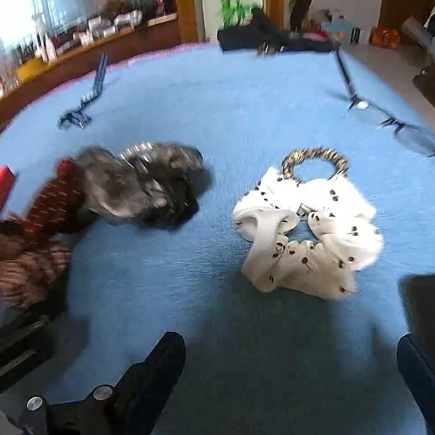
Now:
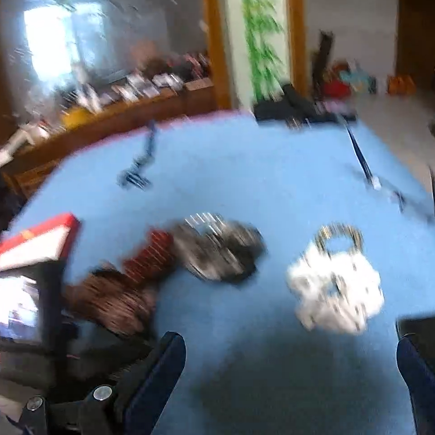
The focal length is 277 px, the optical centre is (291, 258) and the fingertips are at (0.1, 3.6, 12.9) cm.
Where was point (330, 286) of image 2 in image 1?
[296, 225]
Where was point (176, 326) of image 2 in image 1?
[89, 292]
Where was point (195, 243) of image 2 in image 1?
[105, 172]
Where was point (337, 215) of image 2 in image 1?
[314, 141]
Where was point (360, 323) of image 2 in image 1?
[346, 281]
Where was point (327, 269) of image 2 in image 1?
[292, 200]
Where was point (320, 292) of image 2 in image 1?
[279, 235]
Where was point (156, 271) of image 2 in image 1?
[60, 217]
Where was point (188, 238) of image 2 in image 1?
[97, 166]
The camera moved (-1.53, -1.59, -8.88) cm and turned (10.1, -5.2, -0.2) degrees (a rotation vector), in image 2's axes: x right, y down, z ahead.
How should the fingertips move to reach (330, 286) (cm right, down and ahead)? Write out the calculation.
Same point in image 1: (296, 225)
Lens distortion: small
Corrected for the turn = (296, 225) rotated by (-10.1, 5.2, 0.2) degrees = (321, 274)
Shift in y = 274 - 286 = -12 px
Pixels from centre = 274 - 258 = 16 px
Depth = (focal length × move down - pixels from centre × move ahead) / shift = (277 × (-1.59) - 16 × (-8.88)) / (-12) = (-440.43 - (-142.08)) / (-12) = -298.35 / (-12) = 24.9 cm
Right of the camera = (x - centre x) × depth / focal length = (330 - 291) × 24.9 / 277 = 3.5 cm
Down from the camera = (y - centre y) × depth / focal length = (286 - 258) × 24.9 / 277 = 2.5 cm
Offset = (right, down, depth) - fingertips = (3.5, 2.5, 24.9) - (0.1, 3.6, 12.9) = (3.4, -1.1, 12.0) cm
Is that point where the fingertips would close? no
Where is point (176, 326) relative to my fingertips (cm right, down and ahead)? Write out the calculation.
Same point in image 1: (89, 292)
Lens distortion: too large to triangulate
Depth ≈ 25.4 cm
Right of the camera ≈ -11.5 cm
Down from the camera ≈ 6.8 cm
Offset = (right, down, depth) - fingertips = (-11.5, 6.8, 25.4) - (0.1, 3.6, 12.9) = (-11.6, 3.2, 12.5) cm
Is that point where the fingertips would close? no
